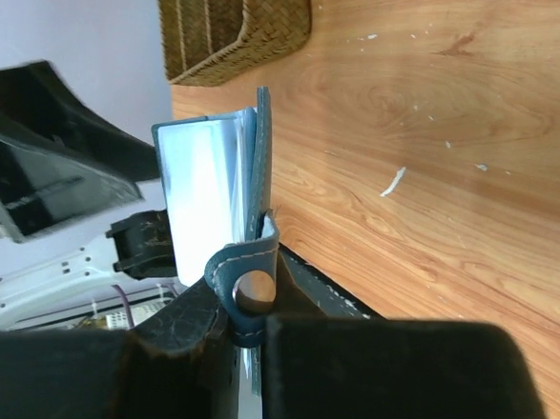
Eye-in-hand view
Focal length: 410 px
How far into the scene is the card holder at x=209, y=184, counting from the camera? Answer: Roughly 215 millimetres from the viewpoint.
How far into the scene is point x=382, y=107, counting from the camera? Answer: Roughly 297 millimetres from the viewpoint.
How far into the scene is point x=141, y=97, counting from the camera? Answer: Roughly 766 millimetres from the viewpoint.
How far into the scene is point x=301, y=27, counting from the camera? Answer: Roughly 346 millimetres from the viewpoint.
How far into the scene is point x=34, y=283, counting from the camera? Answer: Roughly 501 millimetres from the viewpoint.
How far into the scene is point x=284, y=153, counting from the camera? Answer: Roughly 425 millimetres from the viewpoint.
